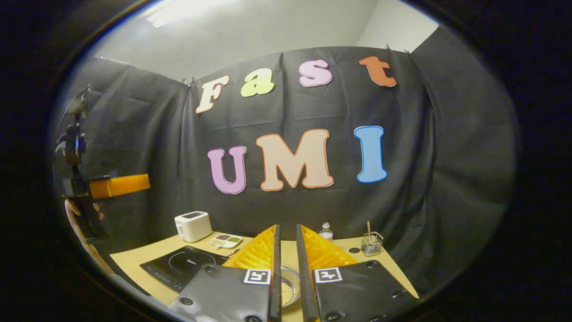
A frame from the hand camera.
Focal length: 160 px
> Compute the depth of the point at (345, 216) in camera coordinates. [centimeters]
65 centimeters
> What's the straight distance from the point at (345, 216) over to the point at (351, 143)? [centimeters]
39 centimeters
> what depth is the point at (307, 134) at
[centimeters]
72 centimeters
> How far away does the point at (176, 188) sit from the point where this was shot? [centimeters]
87 centimeters
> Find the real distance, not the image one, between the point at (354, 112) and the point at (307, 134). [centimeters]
27 centimeters
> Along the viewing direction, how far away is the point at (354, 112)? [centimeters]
68 centimeters
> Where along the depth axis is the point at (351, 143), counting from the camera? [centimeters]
67 centimeters
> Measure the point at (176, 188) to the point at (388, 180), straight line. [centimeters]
128 centimeters
